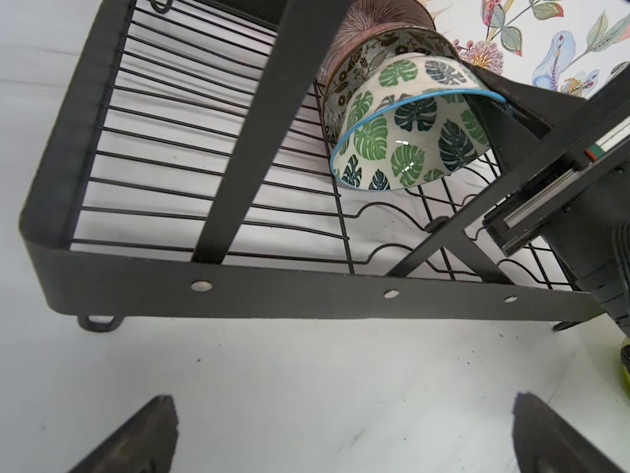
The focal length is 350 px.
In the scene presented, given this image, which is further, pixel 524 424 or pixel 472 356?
pixel 472 356

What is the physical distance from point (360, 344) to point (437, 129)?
0.532 feet

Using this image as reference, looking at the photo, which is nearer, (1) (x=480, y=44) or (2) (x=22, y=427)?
(2) (x=22, y=427)

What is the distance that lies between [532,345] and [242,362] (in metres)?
0.252

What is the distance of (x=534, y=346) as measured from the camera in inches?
11.66

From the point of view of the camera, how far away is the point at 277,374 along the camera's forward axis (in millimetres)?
201

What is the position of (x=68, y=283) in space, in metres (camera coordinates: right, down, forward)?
(-0.089, 0.015, 0.137)

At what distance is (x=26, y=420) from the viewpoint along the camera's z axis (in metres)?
0.155

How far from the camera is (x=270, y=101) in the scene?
89 millimetres

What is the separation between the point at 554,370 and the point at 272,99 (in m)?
0.330

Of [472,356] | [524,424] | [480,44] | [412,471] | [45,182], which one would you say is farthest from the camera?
[480,44]

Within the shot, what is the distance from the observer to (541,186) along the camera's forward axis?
0.562 feet

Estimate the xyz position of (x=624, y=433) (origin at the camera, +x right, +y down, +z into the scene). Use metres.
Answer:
(0.267, 0.159, 0.286)

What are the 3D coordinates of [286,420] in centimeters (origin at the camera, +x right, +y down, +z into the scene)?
(-1.4, 9.0, 19.1)

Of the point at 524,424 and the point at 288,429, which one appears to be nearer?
the point at 524,424

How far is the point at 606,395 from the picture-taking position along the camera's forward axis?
11.89 inches

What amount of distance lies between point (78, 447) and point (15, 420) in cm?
2.5

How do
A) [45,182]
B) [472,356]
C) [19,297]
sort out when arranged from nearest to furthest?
[45,182]
[19,297]
[472,356]

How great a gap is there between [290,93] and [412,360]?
203 mm

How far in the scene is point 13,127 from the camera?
8.41 inches

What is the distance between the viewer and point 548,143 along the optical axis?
119 millimetres

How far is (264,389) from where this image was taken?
0.639ft
